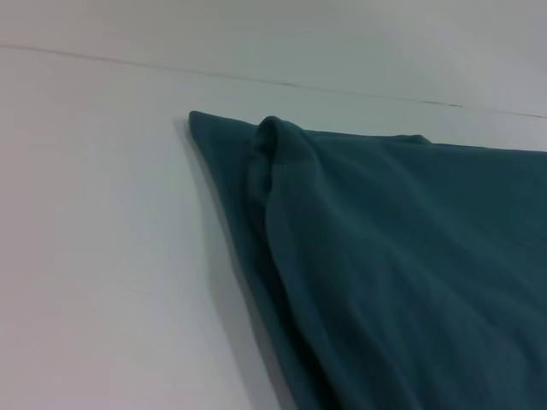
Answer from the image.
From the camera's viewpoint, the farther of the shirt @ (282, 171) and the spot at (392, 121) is the spot at (392, 121).
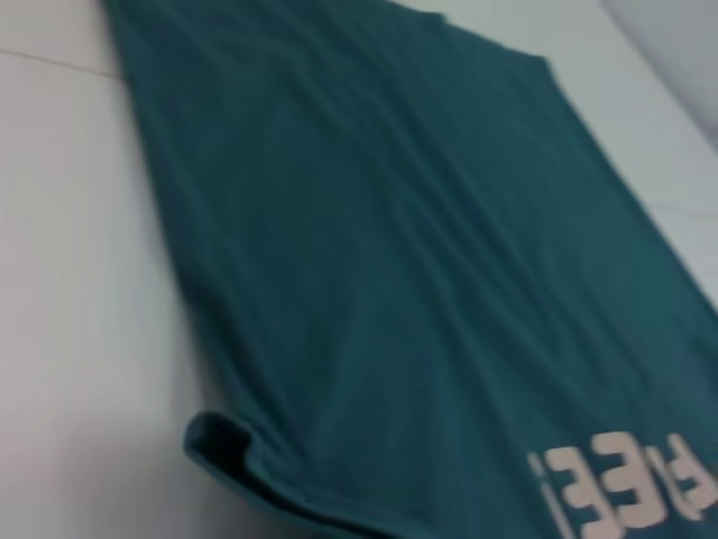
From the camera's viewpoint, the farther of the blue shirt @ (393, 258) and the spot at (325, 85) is the spot at (325, 85).
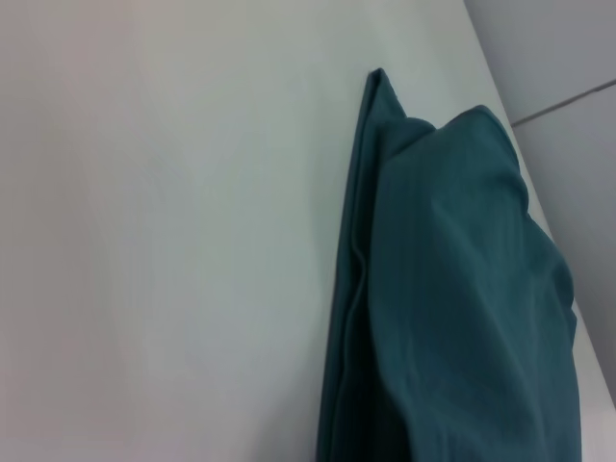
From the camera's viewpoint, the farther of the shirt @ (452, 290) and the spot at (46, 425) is the shirt @ (452, 290).
